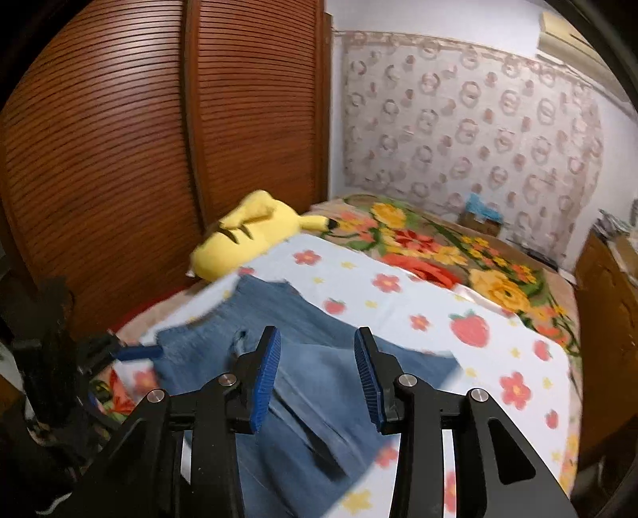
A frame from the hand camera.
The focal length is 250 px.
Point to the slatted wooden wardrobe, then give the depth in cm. column 139, row 139, 56.5 cm
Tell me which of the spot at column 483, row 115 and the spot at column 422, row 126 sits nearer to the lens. The spot at column 483, row 115.
